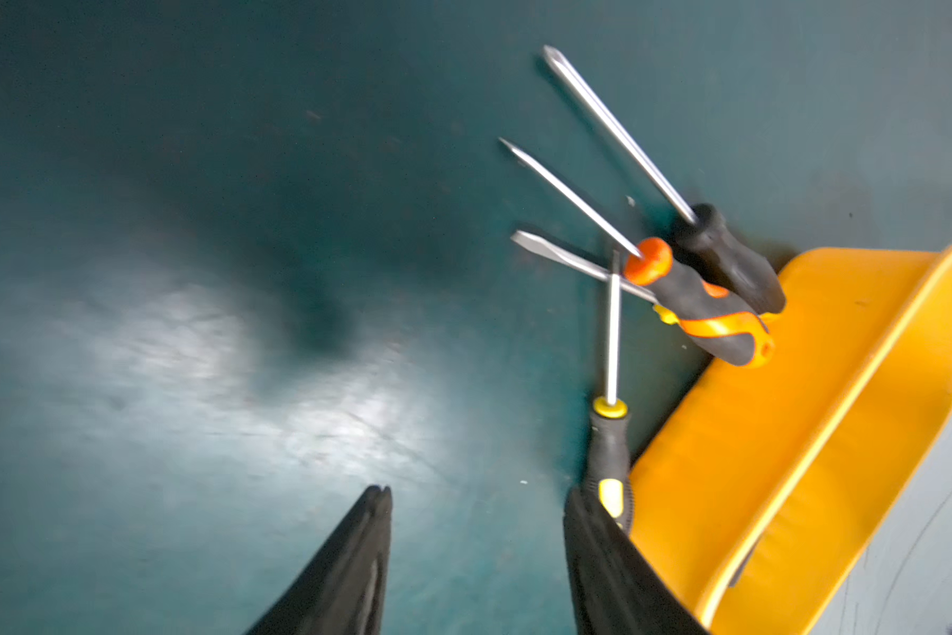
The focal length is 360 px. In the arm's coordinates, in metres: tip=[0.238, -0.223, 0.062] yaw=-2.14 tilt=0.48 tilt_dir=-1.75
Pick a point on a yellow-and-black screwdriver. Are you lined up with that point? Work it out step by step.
Yellow-and-black screwdriver: pixel (606, 479)
Spot straight below the gripper: (421, 407)
Error right in the image ≈ 0.086 m
Error up in the image ≈ -0.051 m
Image right, in the arm's axes = (cos(yaw), sin(yaw)) = (cos(-2.14), sin(-2.14)) = (-0.539, -0.842)
Image up, in the arm's axes = (-sin(yaw), cos(yaw)) = (0.842, -0.539)
Move = error right × image right + error up × image up = 0.086 × (-0.539, -0.842) + (-0.051) × (0.842, -0.539) = (-0.089, -0.045) m
New position = tip + move = (0.238, -0.223) + (-0.089, -0.045) = (0.149, -0.268) m
Length of the move = √((-0.089)² + (-0.045)²) = 0.100 m
Lined up (within 0.02 m)? 0.100 ≥ 0.02, so no
